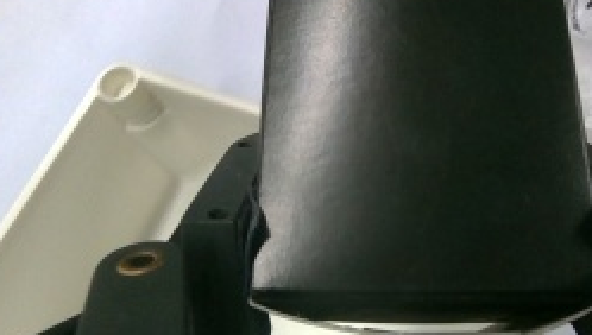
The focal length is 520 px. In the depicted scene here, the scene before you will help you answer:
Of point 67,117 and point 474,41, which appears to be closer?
point 474,41

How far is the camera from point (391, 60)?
0.287 ft

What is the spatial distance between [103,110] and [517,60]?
191 millimetres

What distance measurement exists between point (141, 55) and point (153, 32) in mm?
19

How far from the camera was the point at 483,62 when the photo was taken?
0.278ft

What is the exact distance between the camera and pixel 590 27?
0.285 m

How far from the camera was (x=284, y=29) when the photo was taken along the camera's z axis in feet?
0.303

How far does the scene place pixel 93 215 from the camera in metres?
0.246

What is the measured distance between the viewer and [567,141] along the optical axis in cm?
7.9

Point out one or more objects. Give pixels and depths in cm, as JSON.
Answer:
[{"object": "box", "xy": [424, 65], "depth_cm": 8.6}, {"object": "cream plastic tray", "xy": [91, 172], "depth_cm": 23.7}]

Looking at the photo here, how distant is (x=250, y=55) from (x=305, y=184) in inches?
9.88

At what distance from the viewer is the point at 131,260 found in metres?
0.075

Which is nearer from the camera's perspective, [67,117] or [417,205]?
[417,205]

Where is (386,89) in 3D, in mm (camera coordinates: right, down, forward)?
(15, -13, 86)

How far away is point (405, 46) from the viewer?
8.8 cm

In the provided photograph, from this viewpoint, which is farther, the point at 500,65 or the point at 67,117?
the point at 67,117

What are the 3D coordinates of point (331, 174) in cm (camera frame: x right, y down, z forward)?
(0.6, 0.1, 8.3)

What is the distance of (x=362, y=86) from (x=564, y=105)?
0.111ft
